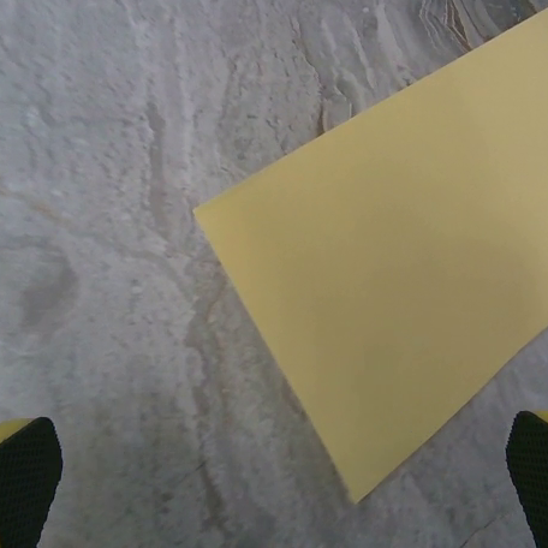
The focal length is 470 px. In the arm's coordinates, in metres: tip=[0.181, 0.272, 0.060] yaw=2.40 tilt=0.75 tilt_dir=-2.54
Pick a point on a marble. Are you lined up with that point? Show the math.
Marble: at (76, 106)
Going straight down, the gripper lands at: (251, 424)
Offset right in the image ≈ -0.058 m
Offset up in the image ≈ 0.097 m
Image right, in the arm's axes = (cos(yaw), sin(yaw)) = (cos(2.40), sin(2.40)) = (-0.737, 0.675)
Image up, in the arm's axes = (-sin(yaw), cos(yaw)) = (-0.675, -0.737)
Move = offset right × image right + offset up × image up = -0.058 × (-0.737, 0.675) + 0.097 × (-0.675, -0.737) = (-0.023, -0.111) m
Goal = tip + move = (0.181, 0.272) + (-0.023, -0.111) = (0.158, 0.161) m
Distance to move = √((-0.023)² + (-0.111)²) = 0.113 m
Lined up (within 0.02 m)? 0.113 ≥ 0.02, so no
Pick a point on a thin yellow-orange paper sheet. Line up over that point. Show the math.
Thin yellow-orange paper sheet: at (522, 198)
Going straight down, the gripper lands at: (251, 424)
Offset right in the image ≈ 0.096 m
Offset up in the image ≈ 0.074 m
Image right, in the arm's axes = (cos(yaw), sin(yaw)) = (cos(2.40), sin(2.40)) = (-0.737, 0.675)
Image up, in the arm's axes = (-sin(yaw), cos(yaw)) = (-0.675, -0.737)
Move = offset right × image right + offset up × image up = 0.096 × (-0.737, 0.675) + 0.074 × (-0.675, -0.737) = (-0.121, 0.010) m
Goal = tip + move = (0.181, 0.272) + (-0.121, 0.010) = (0.060, 0.282) m
Distance to move = √((-0.121)² + 0.010²) = 0.121 m
Lined up already (within 0.02 m)? 0.121 ≥ 0.02, so no
